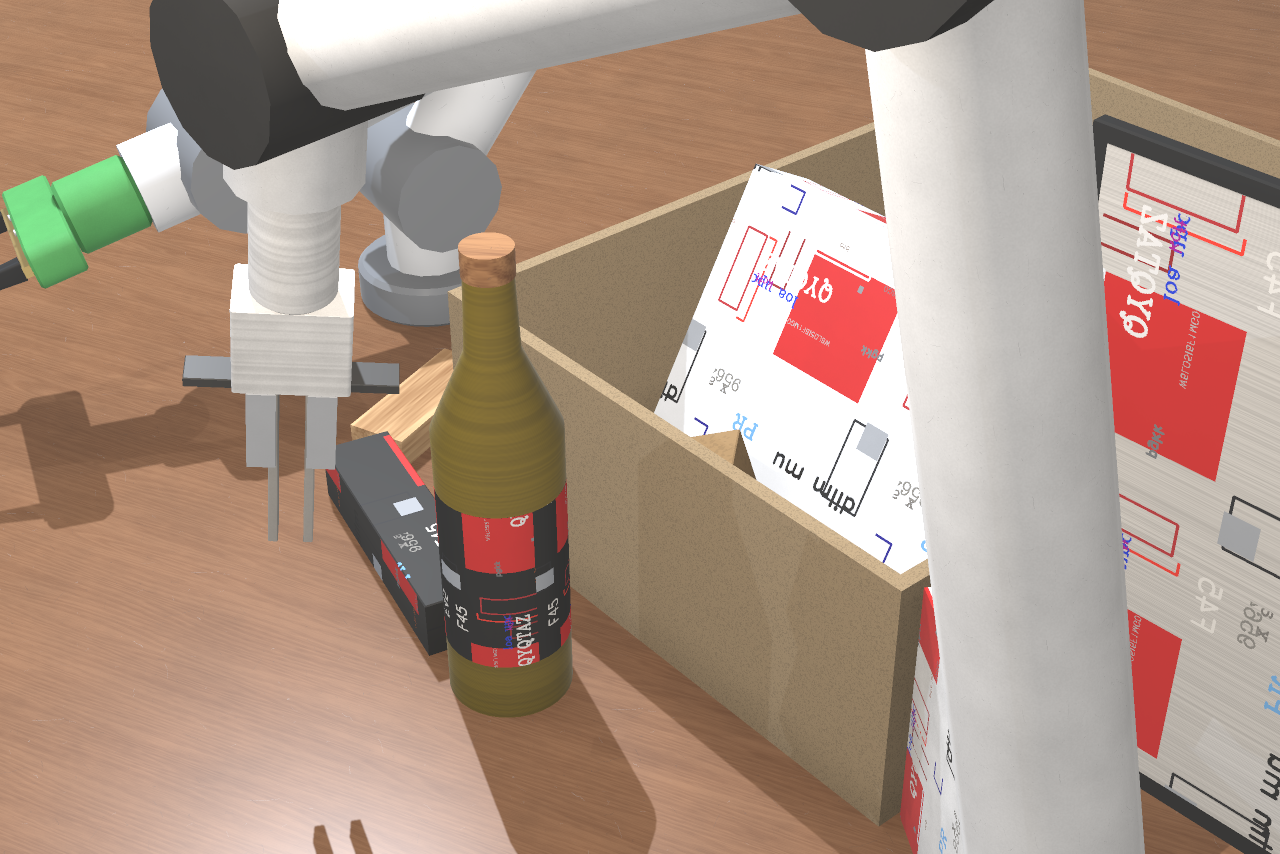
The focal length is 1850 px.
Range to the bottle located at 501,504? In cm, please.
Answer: about 102.0 cm
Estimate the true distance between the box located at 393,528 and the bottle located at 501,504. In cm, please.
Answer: about 19.8 cm
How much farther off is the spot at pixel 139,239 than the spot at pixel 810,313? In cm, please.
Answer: about 39.2 cm
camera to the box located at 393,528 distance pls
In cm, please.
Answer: about 119.8 cm
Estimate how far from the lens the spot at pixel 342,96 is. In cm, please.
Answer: about 77.0 cm
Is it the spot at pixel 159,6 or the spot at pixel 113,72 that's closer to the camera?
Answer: the spot at pixel 159,6
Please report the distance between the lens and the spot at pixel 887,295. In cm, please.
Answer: about 117.7 cm
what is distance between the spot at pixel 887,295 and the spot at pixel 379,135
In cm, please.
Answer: about 47.7 cm
